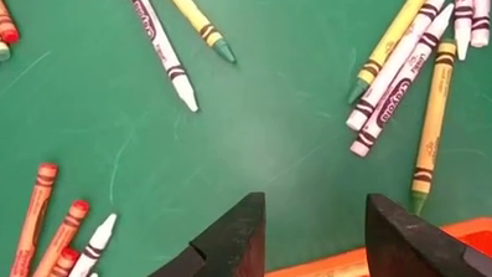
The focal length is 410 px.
Tool tip up/down in camera frame to the orange tray at x=491, y=237	down
L/R of the orange tray at x=491, y=237 w.r.t. gripper	right
